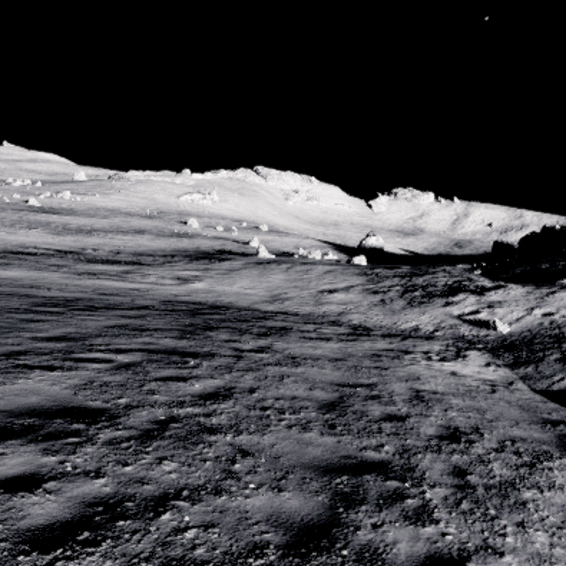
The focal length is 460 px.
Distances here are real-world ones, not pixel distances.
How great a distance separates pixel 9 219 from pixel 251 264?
28452 mm

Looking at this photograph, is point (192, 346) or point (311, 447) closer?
point (311, 447)

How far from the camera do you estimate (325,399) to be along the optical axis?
8564 mm

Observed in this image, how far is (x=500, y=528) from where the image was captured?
4642mm

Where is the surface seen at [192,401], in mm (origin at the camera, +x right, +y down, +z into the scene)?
(-1475, 1986, 7447)

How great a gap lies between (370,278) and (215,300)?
11823mm

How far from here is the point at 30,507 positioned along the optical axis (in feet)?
13.4

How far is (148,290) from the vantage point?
22056 mm

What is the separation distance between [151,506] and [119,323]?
949 cm

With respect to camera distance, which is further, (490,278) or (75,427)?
(490,278)

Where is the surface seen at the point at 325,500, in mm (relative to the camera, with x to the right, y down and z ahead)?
(473, 2385, 4797)

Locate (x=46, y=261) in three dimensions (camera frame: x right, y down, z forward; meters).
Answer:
(-13.70, -1.11, 27.26)

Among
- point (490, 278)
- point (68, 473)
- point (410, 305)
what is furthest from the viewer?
point (490, 278)

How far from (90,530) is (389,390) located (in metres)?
7.16

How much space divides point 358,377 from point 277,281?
17888 millimetres

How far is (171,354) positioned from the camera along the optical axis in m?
10.2

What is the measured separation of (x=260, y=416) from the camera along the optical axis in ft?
23.6

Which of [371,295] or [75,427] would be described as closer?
[75,427]

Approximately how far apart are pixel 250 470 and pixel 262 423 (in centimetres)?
161

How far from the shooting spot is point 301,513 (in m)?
4.49

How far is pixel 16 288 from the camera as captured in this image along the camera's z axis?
17.3 m

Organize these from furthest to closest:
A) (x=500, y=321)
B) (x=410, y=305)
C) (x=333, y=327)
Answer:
1. (x=410, y=305)
2. (x=500, y=321)
3. (x=333, y=327)

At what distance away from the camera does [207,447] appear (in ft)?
19.0
